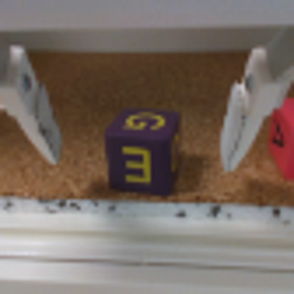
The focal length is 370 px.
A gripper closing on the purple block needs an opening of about 3.7 cm.
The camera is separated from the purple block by 19.0 cm.
